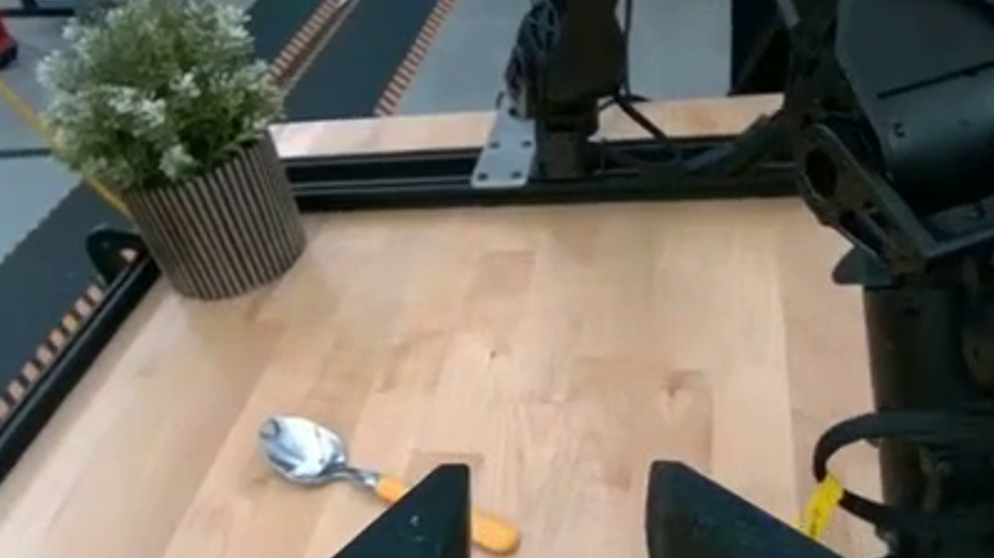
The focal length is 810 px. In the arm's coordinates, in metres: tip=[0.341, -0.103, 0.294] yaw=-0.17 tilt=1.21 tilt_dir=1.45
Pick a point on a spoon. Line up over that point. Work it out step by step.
Spoon: pixel (307, 454)
Spot straight below the gripper: below the picture
Error right in the picture ≈ -0.163 m
Error up in the picture ≈ 0.277 m
Picture right, in the arm's axes = (cos(yaw), sin(yaw)) = (cos(-0.17), sin(-0.17)) = (0.986, -0.169)
Picture up, in the arm's axes = (-sin(yaw), cos(yaw)) = (0.169, 0.986)
Move = error right · picture right + error up · picture up = -0.163 · (0.986, -0.169) + 0.277 · (0.169, 0.986) = (-0.114, 0.301) m
Goal = tip + move = (0.341, -0.103) + (-0.114, 0.301) = (0.227, 0.198) m
Distance to move = √((-0.114)² + 0.301²) = 0.322 m
Lined up before the move (within 0.02 m)? 0.322 ≥ 0.02, so no
